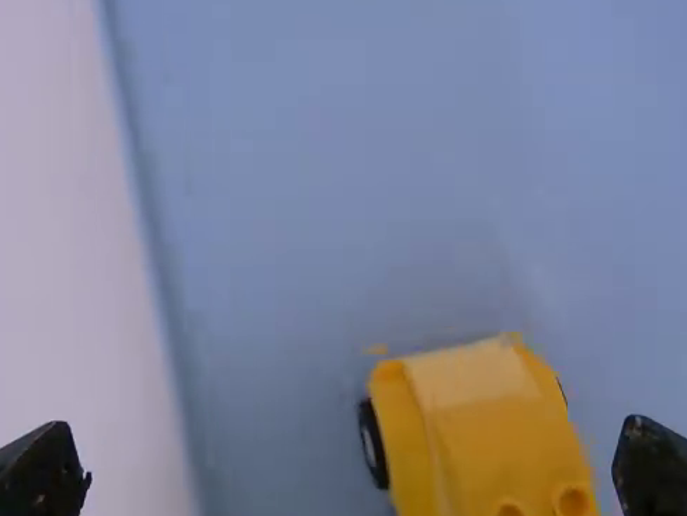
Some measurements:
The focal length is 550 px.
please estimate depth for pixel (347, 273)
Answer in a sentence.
The distance between the lens and pixel (347, 273) is 19.7 cm.

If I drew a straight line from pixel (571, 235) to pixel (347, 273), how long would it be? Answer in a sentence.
A string stretched from pixel (571, 235) to pixel (347, 273) would measure 8.6 cm.

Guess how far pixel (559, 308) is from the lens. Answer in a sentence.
In camera coordinates, pixel (559, 308) has a depth of 20.1 cm.

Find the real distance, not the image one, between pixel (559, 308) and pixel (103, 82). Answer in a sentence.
The real-world distance between pixel (559, 308) and pixel (103, 82) is approximately 19.1 cm.

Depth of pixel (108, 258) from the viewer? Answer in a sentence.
Pixel (108, 258) appears at a camera distance of 19.4 cm.

